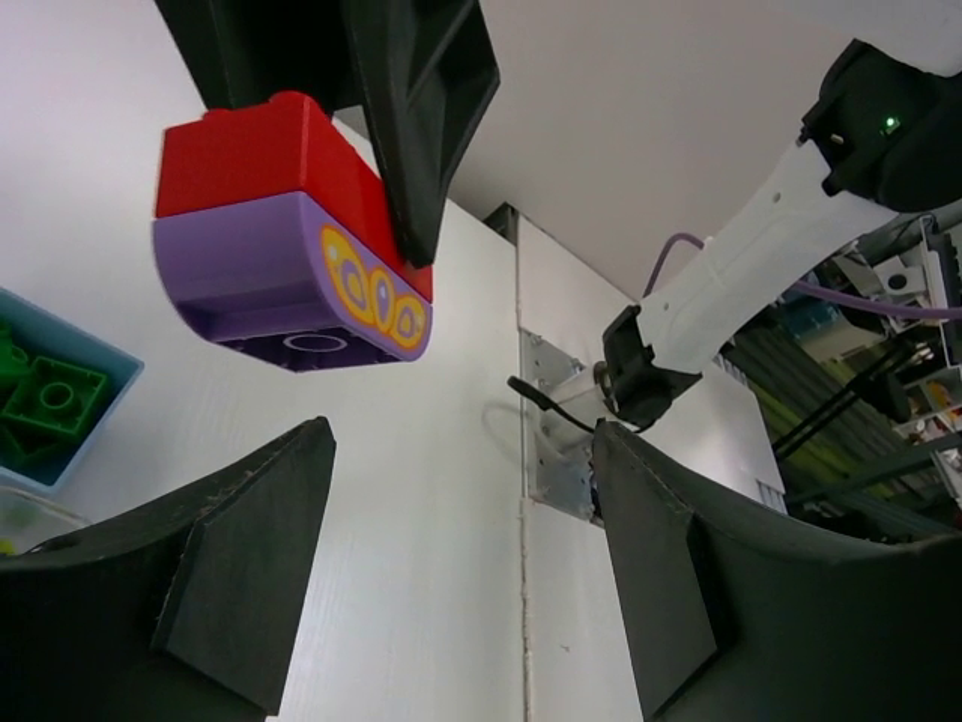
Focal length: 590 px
> Estimate the left/right move needed to align the gripper with the purple block at (272,282). (Unit: cm)
left: 3.1cm
> whats the distance to the light blue bin at (45,334) from the gripper fingers
(Unit: cm)
approximately 24.0cm
